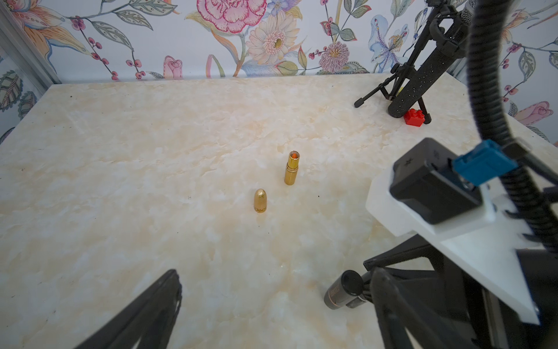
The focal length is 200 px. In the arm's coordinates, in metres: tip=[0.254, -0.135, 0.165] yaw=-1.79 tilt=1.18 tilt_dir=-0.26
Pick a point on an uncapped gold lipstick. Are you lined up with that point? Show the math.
Uncapped gold lipstick: at (292, 168)
Going straight down, the gripper lands at: (263, 318)
Error right in the picture: about 0.035 m
Error up in the picture: about 0.171 m
Picture right, in the arm's axes = (cos(yaw), sin(yaw)) = (cos(-1.79), sin(-1.79)) = (-0.217, -0.976)
Picture up, in the arm's axes = (-sin(yaw), cos(yaw)) = (0.976, -0.217)
Move = error right * picture right + error up * picture up = 0.035 * (-0.217, -0.976) + 0.171 * (0.976, -0.217) = (0.159, -0.071) m
Target = tip + move = (0.254, -0.135) + (0.159, -0.071) = (0.413, -0.206) m
Length of the move = sqrt(0.159^2 + (-0.071)^2) = 0.174 m
Lined up (within 0.02 m)? 0.174 >= 0.02, so no
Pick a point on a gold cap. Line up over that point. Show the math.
Gold cap: at (259, 201)
Going straight down, the gripper lands at: (263, 318)
Error right in the picture: about -0.011 m
Error up in the picture: about 0.124 m
Picture right, in the arm's axes = (cos(yaw), sin(yaw)) = (cos(-1.79), sin(-1.79)) = (-0.217, -0.976)
Picture up, in the arm's axes = (-sin(yaw), cos(yaw)) = (0.976, -0.217)
Move = error right * picture right + error up * picture up = -0.011 * (-0.217, -0.976) + 0.124 * (0.976, -0.217) = (0.123, -0.016) m
Target = tip + move = (0.254, -0.135) + (0.123, -0.016) = (0.377, -0.151) m
Length of the move = sqrt(0.123^2 + (-0.016)^2) = 0.124 m
Lined up before moving (within 0.02 m)? 0.124 >= 0.02, so no
